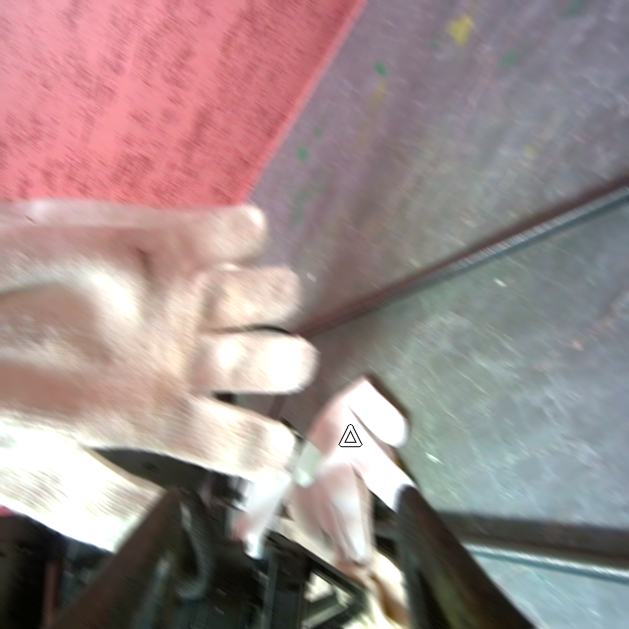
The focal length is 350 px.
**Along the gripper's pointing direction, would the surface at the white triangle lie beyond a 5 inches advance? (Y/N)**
Y

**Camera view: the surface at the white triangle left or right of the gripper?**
right

